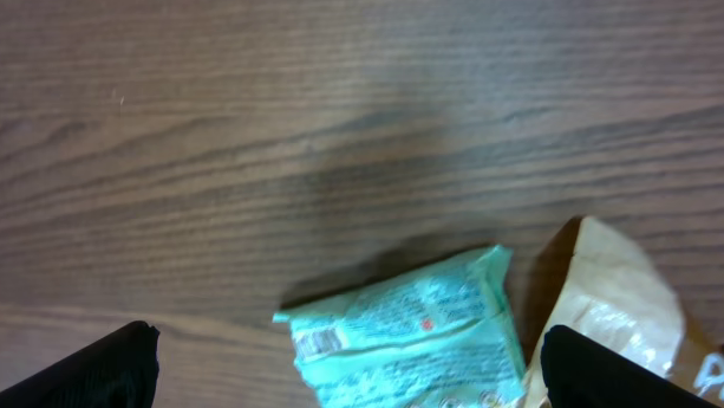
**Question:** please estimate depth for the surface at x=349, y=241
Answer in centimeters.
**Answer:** Approx. 20.9 centimeters.

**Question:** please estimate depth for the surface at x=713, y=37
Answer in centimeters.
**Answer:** Approx. 16.7 centimeters.

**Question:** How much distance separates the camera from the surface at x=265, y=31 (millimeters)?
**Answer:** Approx. 197 millimeters.

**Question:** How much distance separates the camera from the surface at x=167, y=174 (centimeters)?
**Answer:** Approx. 21.9 centimeters.

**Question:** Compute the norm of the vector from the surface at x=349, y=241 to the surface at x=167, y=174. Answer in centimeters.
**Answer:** Approx. 11.2 centimeters.

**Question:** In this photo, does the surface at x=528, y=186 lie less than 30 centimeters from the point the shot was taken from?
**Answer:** Yes.

